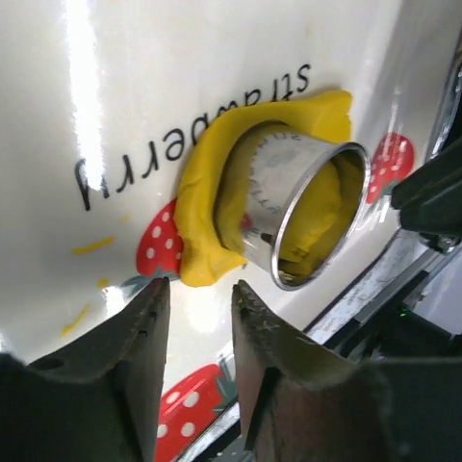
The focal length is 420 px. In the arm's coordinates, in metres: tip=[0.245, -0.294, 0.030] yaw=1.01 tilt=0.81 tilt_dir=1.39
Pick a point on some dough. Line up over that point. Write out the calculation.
Dough: at (198, 212)
Where the gripper would land: (169, 268)
Offset right in the image ≈ 0.010 m
Offset up in the image ≈ 0.024 m
Image right, in the arm's axes = (cos(yaw), sin(yaw)) = (cos(1.01), sin(1.01)) = (0.532, 0.847)
Image up, in the arm's axes = (-sin(yaw), cos(yaw)) = (-0.847, 0.532)
Move = offset right · image right + offset up · image up = 0.010 · (0.532, 0.847) + 0.024 · (-0.847, 0.532) = (-0.015, 0.021) m
New position = tip + move = (0.245, -0.294) + (-0.015, 0.021) = (0.230, -0.273) m
Length of the move = √((-0.015)² + 0.021²) = 0.026 m
Already lined up (within 0.02 m)? 0.026 ≥ 0.02, so no
